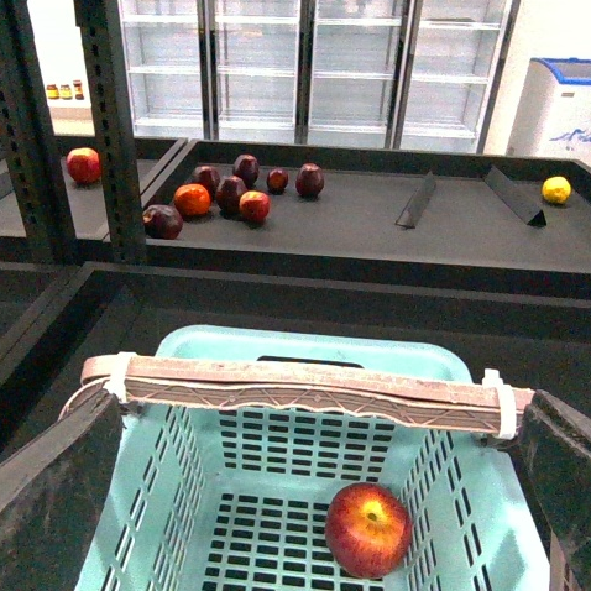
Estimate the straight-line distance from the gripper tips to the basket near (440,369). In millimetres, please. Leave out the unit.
377

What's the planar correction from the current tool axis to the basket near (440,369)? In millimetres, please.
right by 144; down by 209

